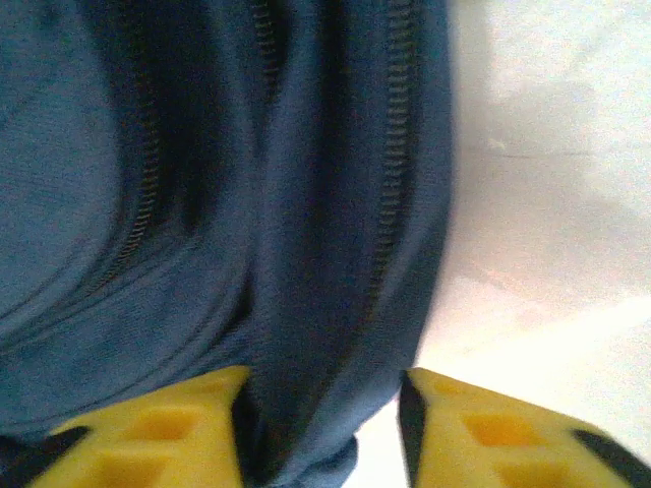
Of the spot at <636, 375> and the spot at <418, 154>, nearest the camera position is the spot at <418, 154>.
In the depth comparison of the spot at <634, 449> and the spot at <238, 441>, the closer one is the spot at <238, 441>.
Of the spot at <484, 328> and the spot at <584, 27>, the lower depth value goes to the spot at <584, 27>.
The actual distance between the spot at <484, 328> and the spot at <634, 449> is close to 6 cm.
